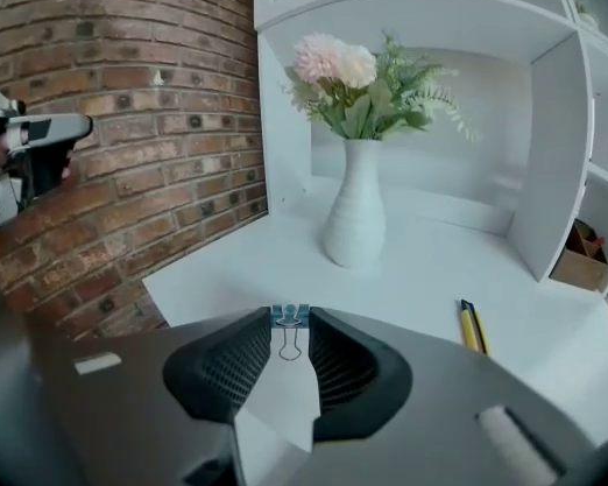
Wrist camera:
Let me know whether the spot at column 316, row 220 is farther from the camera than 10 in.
yes
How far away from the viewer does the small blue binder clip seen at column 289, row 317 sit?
4.3 in
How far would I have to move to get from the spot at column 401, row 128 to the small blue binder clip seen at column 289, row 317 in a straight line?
9.2 in
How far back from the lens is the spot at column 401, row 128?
6.9 in
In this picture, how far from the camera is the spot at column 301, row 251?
13.7 in
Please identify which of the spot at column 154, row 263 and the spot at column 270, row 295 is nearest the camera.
the spot at column 270, row 295
